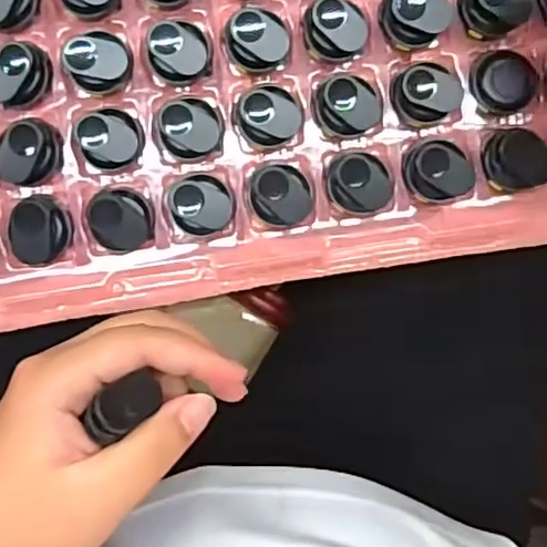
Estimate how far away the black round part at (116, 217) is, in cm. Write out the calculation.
Edge pixels: (86, 221), (152, 221)
True size ≈ 3.0 cm
Size in pixels = 152 − 86 = 66 px
Focal length ≈ 650 px
Depth = focal length × true size / size in pixels = 650 × 3.0 / 66 = 29.5 cm
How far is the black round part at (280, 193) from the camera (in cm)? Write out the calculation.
Edge pixels: (249, 196), (313, 196)
True size ≈ 2.9 cm
Size in pixels = 313 − 249 = 64 px
Depth = focal length × true size / size in pixels = 650 × 2.9 / 64 = 29.5 cm
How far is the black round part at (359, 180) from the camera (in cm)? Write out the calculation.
Edge pixels: (326, 184), (393, 184)
True size ≈ 3.1 cm
Size in pixels = 393 − 326 = 67 px
Depth = focal length × true size / size in pixels = 650 × 3.1 / 67 = 30.1 cm
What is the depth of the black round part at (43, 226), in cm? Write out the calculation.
Edge pixels: (38, 195), (38, 267)
True size ≈ 3.3 cm
Size in pixels = 267 − 195 = 72 px
Depth = focal length × true size / size in pixels = 650 × 3.3 / 72 = 29.8 cm
